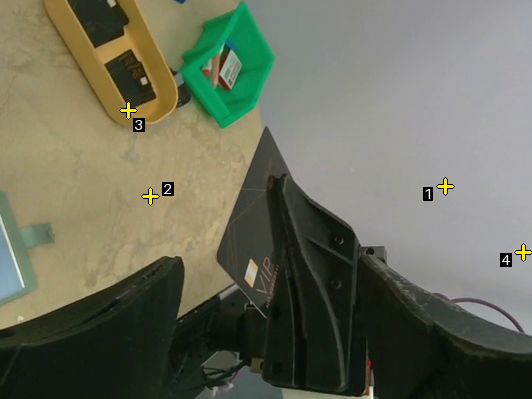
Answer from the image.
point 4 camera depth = 66 cm
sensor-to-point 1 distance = 68 cm
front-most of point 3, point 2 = Point 3
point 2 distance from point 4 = 66 cm
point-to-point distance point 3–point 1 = 56 cm
